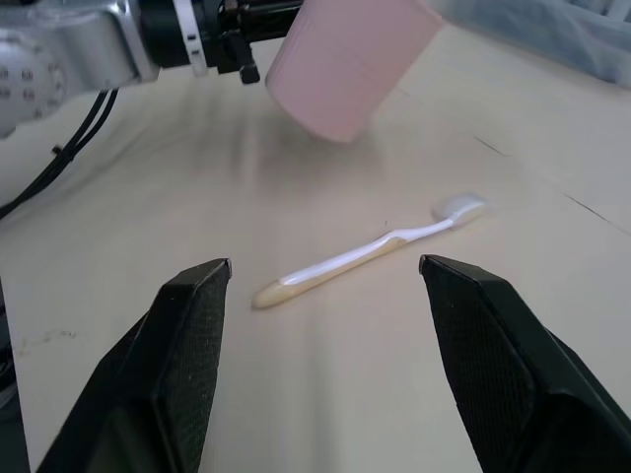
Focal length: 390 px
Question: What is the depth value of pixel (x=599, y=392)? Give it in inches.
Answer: 2 in from the camera.

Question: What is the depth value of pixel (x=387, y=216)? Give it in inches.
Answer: 11 in from the camera.

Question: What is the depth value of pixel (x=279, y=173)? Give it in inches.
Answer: 13 in from the camera.

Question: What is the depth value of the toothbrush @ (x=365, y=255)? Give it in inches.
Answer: 10 in from the camera.

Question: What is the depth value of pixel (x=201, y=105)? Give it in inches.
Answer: 15 in from the camera.

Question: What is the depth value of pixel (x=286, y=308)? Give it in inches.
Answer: 10 in from the camera.

